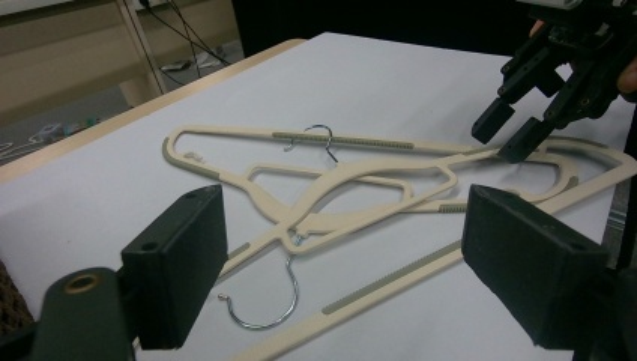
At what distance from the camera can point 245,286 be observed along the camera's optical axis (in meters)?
0.222

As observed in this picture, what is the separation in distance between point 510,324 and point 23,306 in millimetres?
315

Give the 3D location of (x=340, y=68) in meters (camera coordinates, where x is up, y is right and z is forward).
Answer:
(0.174, 0.036, 0.510)

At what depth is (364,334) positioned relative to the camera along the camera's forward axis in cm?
19.1

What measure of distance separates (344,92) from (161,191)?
26.3cm

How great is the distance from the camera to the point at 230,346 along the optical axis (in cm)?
19.1

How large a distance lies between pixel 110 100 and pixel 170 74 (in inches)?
16.14

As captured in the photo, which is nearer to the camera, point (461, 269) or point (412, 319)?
point (412, 319)

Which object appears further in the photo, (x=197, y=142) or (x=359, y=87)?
(x=359, y=87)

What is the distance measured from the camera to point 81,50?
4.406ft

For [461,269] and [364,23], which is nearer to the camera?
[461,269]

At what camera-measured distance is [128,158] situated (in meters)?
0.364

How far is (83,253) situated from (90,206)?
2.44 inches

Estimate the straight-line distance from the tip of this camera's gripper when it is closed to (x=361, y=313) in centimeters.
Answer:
11.8

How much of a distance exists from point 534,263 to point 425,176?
0.230m

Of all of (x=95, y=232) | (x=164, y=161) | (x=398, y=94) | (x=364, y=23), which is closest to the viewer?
(x=95, y=232)

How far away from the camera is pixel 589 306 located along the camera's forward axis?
0.063 m

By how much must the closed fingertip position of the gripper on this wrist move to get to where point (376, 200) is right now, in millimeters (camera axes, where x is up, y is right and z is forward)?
(-11, 40, 164)

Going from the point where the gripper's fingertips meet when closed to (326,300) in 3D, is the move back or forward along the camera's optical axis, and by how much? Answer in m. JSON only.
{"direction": "forward", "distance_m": 0.097}

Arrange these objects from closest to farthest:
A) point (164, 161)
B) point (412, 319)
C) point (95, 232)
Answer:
point (412, 319), point (95, 232), point (164, 161)

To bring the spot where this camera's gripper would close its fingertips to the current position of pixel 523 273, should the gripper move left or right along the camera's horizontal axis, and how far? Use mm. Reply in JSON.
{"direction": "right", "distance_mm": 37}

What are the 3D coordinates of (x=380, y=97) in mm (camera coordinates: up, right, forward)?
(107, 83, 423)

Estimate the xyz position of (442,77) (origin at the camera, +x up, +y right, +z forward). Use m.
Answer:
(0.143, 0.176, 0.454)

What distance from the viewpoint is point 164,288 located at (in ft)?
0.216

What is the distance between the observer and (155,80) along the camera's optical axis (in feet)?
5.222

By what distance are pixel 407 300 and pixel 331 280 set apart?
0.167 feet

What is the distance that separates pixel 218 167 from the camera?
1.095 feet
